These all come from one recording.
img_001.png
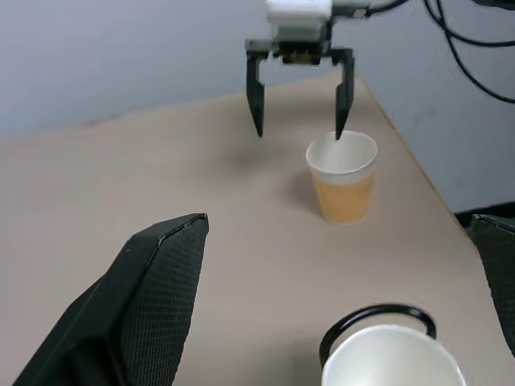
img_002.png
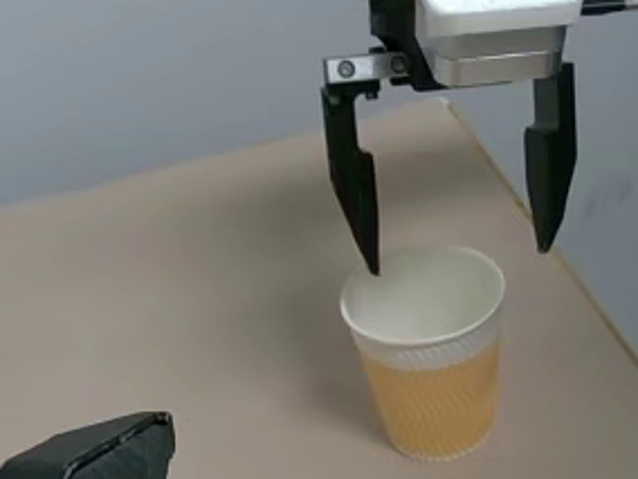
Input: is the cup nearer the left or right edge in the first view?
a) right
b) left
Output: a
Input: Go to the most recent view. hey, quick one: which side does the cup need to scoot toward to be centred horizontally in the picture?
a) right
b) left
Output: b
